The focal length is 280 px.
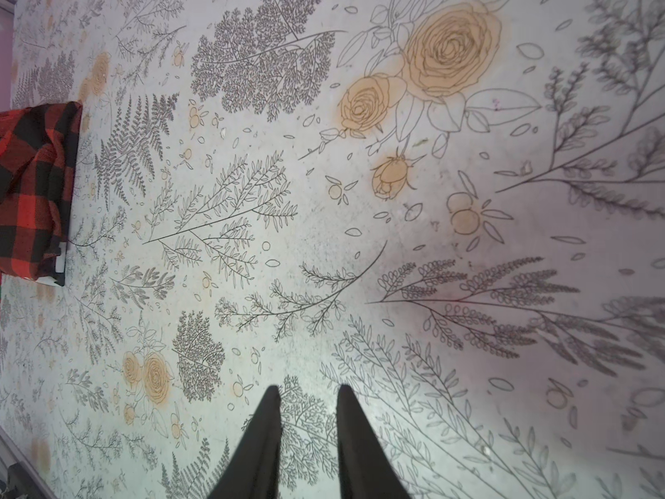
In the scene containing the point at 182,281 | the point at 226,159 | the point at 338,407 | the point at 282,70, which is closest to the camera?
the point at 338,407

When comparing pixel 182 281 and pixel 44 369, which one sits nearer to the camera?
pixel 182 281

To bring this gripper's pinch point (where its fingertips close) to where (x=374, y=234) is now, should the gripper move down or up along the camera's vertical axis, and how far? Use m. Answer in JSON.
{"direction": "up", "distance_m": 0.055}

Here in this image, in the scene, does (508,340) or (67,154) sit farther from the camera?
(67,154)

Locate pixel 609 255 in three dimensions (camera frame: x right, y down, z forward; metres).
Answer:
(0.094, 0.002, 0.104)

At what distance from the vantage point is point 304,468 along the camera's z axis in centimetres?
15.8

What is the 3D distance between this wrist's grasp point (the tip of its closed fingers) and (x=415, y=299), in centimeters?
6.6

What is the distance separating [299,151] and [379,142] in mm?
49

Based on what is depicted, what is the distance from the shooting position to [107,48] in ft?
0.934

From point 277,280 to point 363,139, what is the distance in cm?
9.0

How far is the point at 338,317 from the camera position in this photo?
15.0cm

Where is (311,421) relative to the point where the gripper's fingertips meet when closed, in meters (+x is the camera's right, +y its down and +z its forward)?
(-0.003, 0.041, 0.062)

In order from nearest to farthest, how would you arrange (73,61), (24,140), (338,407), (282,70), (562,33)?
(338,407) < (562,33) < (282,70) < (24,140) < (73,61)

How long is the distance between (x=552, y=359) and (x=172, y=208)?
0.819 ft

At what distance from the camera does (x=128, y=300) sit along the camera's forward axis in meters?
0.250

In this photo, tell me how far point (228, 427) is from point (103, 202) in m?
0.255

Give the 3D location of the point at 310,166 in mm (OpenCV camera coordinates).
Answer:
(-13, -45, 161)

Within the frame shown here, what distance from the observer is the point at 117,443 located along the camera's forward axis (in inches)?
10.02

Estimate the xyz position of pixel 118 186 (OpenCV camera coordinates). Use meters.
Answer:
(-0.219, -0.060, 0.266)

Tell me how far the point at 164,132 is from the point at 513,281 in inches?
10.47

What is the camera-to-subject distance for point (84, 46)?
0.313 meters

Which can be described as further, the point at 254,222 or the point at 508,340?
the point at 254,222

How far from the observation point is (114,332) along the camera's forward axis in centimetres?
26.2

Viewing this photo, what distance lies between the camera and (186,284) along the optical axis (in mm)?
210

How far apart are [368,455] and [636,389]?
96mm

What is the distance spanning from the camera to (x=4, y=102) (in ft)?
1.574

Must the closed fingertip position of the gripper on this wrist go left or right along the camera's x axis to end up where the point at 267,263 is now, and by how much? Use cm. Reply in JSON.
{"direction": "left", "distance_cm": 3.2}
